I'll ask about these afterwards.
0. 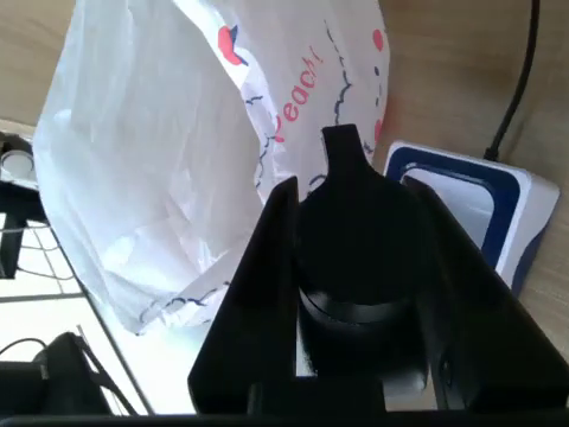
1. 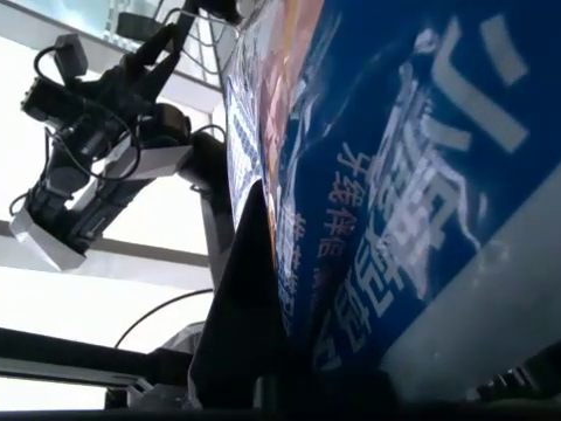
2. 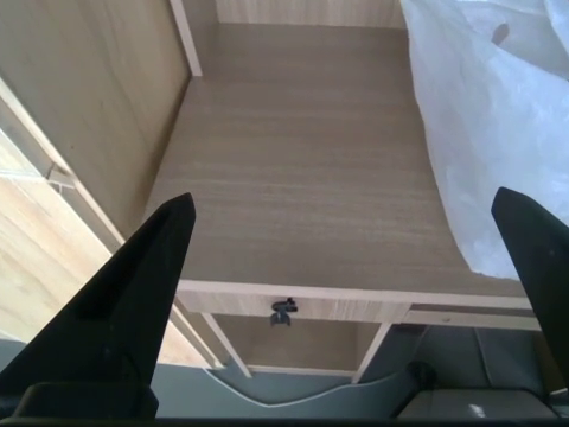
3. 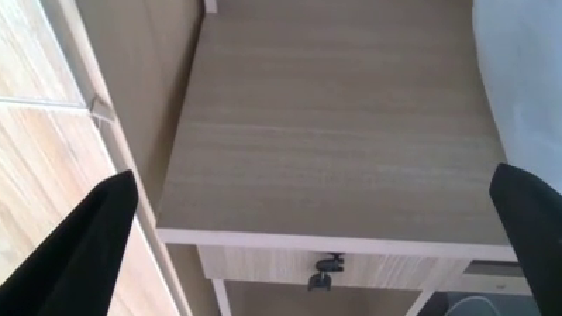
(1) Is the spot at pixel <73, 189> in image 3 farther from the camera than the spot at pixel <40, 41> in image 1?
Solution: No
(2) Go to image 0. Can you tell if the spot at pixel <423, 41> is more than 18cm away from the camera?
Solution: Yes
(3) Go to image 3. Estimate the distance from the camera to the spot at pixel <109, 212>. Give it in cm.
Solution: 10.8cm
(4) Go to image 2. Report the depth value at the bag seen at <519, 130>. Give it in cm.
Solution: 29.5cm
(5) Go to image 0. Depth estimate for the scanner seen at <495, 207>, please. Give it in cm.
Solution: 19.4cm
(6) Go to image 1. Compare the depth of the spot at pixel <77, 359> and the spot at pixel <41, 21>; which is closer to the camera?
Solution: The spot at pixel <77, 359>
